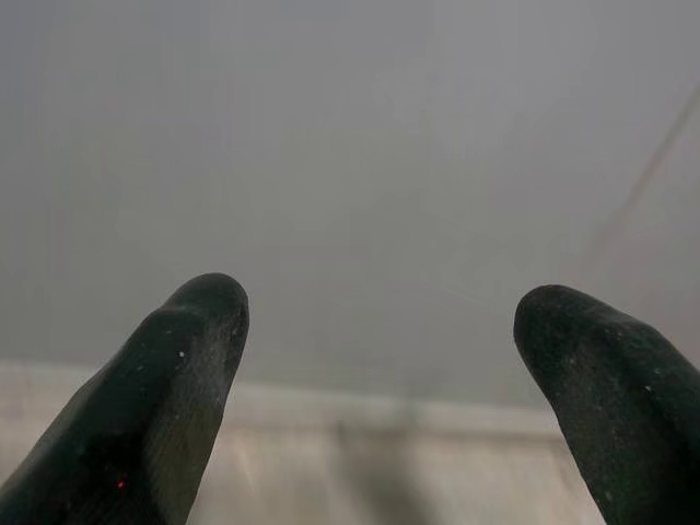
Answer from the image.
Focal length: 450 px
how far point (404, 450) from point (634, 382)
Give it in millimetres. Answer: 770 millimeters
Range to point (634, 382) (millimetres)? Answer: 65 millimeters
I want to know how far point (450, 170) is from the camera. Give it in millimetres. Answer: 356 millimeters
